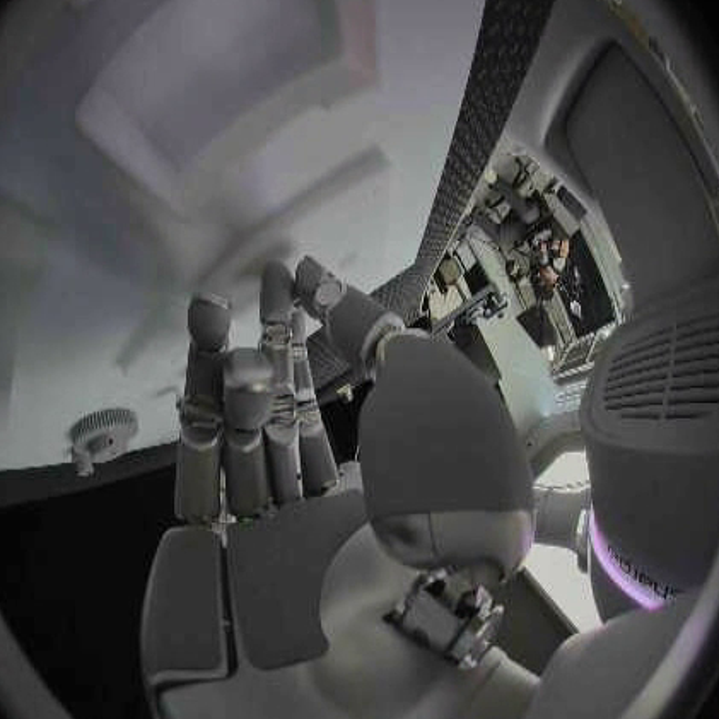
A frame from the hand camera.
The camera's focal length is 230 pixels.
Find how much deeper point (x=393, y=303) is than point (x=146, y=233) in this image. (Unit: inches) Answer in JSON.
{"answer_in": 12.1}
How far does point (x=523, y=368) sit from point (x=146, y=233)? (Unit: inches) Answer in JSON.
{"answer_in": 163.5}
From where the camera is, is point (x=383, y=185) the more distant one compared to point (x=337, y=257)? Answer in JSON.
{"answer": false}
From the camera's point of view, is point (x=383, y=154) more than 2 in away? Answer in JSON.
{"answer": true}
Distance, point (x=393, y=303) to point (x=383, y=154)? (Unit: inches) Answer in JSON.
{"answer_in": 10.6}
